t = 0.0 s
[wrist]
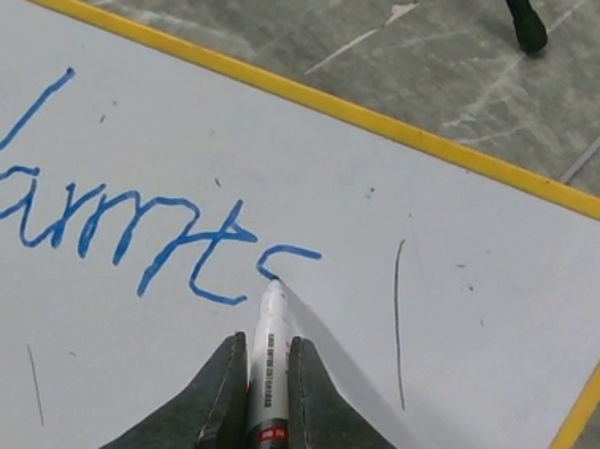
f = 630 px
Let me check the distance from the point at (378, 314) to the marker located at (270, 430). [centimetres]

8.0 centimetres

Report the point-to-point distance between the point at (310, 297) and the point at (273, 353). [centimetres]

4.6 centimetres

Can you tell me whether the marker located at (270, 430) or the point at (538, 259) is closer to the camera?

The marker located at (270, 430)

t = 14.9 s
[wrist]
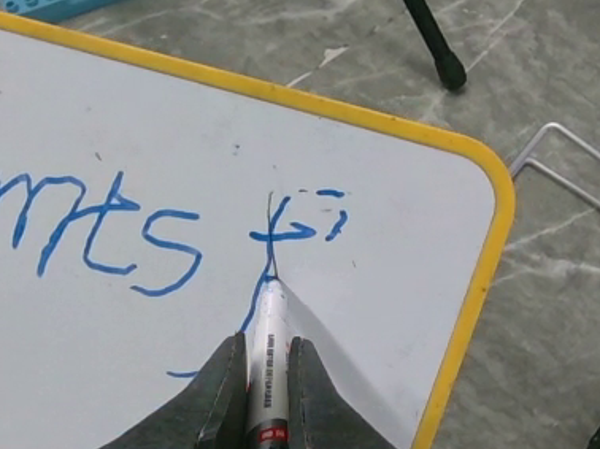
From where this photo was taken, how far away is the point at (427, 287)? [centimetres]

19.3 centimetres

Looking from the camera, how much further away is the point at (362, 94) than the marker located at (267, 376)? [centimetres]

35.0 centimetres

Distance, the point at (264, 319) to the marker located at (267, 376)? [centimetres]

3.6 centimetres

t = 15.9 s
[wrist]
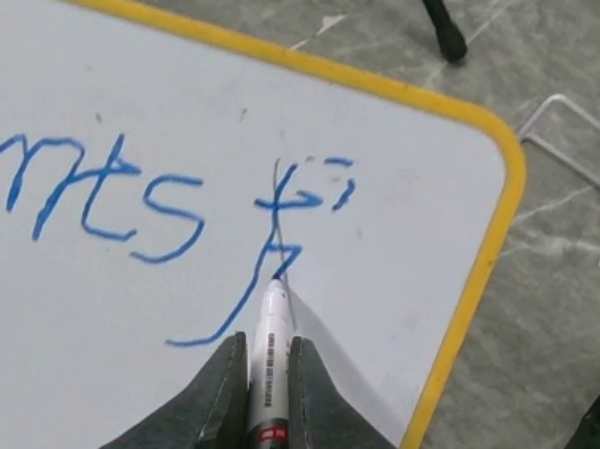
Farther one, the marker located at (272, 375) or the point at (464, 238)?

The point at (464, 238)

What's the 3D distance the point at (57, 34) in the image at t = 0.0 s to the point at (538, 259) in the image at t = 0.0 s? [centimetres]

16.3 centimetres

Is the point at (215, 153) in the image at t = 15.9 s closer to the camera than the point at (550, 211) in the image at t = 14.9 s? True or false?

True

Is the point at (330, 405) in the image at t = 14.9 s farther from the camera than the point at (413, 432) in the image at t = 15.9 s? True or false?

False

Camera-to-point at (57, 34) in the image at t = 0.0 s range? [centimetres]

20.4 centimetres

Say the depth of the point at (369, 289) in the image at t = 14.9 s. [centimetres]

19.6 centimetres

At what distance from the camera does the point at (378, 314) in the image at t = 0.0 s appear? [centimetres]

18.8 centimetres

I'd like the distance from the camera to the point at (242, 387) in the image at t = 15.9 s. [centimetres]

12.1 centimetres

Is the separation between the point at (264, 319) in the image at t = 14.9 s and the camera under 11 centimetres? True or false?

False

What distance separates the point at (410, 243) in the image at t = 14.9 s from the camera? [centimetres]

19.5 centimetres

